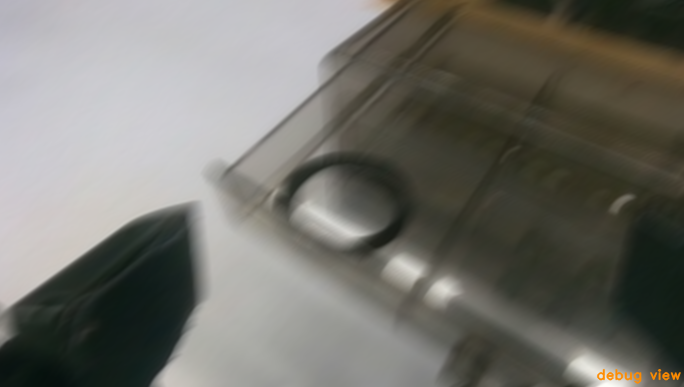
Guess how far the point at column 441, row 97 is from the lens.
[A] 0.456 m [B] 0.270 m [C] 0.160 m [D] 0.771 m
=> [C] 0.160 m
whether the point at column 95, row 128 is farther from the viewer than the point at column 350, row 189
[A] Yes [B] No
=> [A] Yes
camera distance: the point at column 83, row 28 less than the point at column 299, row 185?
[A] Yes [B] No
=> [B] No
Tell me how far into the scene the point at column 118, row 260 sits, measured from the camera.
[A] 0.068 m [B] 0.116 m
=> [A] 0.068 m
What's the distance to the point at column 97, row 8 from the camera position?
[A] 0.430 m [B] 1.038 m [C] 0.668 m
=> [A] 0.430 m
